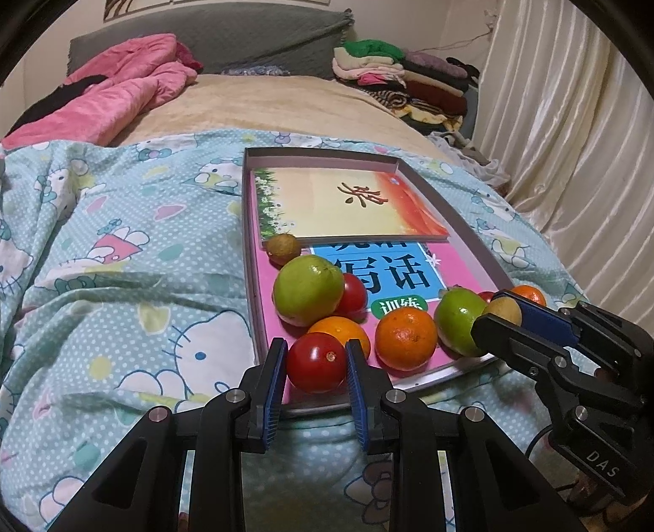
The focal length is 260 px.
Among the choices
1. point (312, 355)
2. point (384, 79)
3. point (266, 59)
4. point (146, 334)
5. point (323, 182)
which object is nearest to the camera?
point (312, 355)

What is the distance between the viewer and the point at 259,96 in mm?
686

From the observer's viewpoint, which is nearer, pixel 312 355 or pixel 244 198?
pixel 312 355

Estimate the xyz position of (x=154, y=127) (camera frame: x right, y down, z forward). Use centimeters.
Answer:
(-36.6, -30.6, 41.2)

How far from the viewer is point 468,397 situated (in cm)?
15.2

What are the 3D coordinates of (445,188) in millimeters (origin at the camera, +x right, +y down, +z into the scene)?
(196, -130, 389)

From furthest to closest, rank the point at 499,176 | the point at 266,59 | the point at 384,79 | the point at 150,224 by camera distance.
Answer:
the point at 266,59
the point at 384,79
the point at 499,176
the point at 150,224

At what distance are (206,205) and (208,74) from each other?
1730mm

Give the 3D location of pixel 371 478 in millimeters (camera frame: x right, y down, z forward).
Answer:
(26, 118, 108)

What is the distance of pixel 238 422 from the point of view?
6.6 cm

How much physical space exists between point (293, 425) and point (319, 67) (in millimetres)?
2026

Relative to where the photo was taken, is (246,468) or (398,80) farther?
(398,80)

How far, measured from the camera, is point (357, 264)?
0.22 meters

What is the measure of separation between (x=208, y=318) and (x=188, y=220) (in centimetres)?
10.5

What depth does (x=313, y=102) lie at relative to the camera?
692 millimetres

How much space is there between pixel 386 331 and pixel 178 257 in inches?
5.93

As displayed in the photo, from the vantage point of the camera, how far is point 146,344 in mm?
137

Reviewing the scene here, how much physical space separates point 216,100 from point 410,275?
76.8 cm

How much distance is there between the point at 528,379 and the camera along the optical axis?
0.16 meters

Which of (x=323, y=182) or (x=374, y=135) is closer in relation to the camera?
(x=323, y=182)

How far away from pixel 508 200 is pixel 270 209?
1487mm

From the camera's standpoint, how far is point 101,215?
0.20 m

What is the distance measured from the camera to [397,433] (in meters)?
0.06
